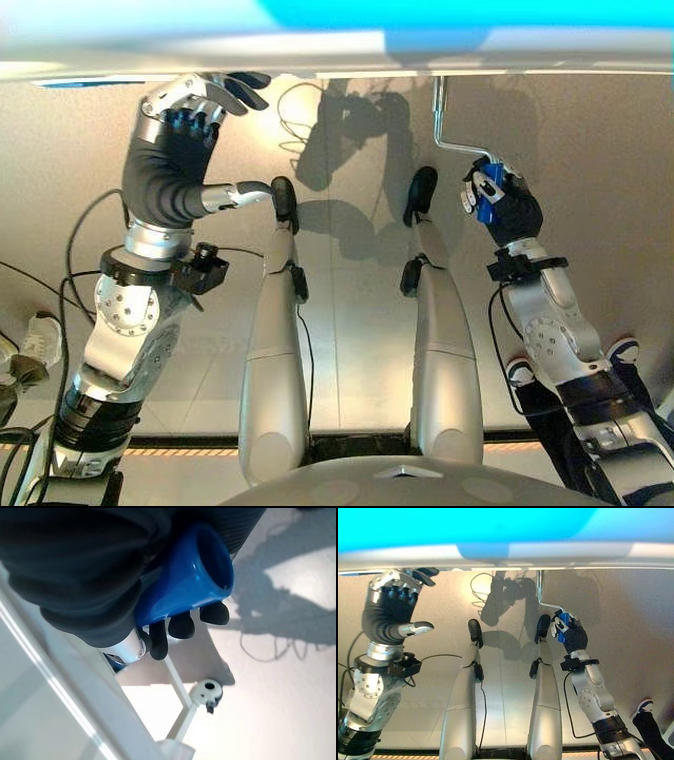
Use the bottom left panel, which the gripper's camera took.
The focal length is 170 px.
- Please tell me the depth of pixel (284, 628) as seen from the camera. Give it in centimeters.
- Approximately 53.8cm.
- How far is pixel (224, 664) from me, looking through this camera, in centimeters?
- Approximately 69.2cm.
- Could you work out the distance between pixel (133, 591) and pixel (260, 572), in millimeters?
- Approximately 561mm.
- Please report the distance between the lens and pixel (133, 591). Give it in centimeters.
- Approximately 7.4cm.
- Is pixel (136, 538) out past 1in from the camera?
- Yes.
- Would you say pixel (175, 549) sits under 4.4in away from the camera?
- Yes.
